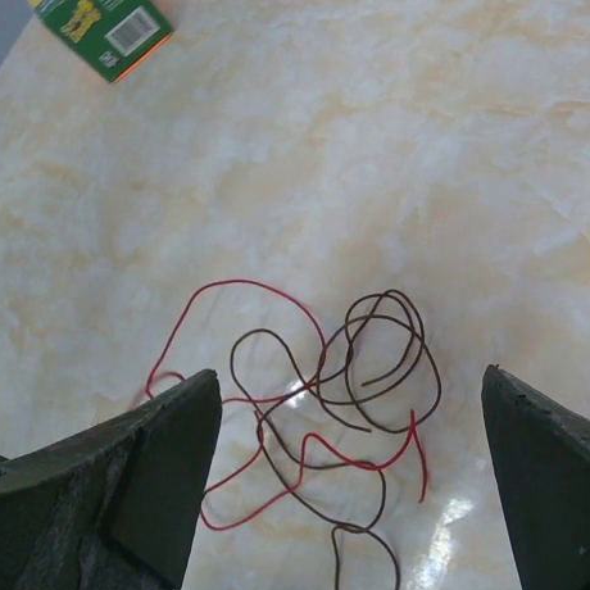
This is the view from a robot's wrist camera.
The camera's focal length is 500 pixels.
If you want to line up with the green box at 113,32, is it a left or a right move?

The answer is left.

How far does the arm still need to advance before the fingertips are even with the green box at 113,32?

13.2 in ahead.

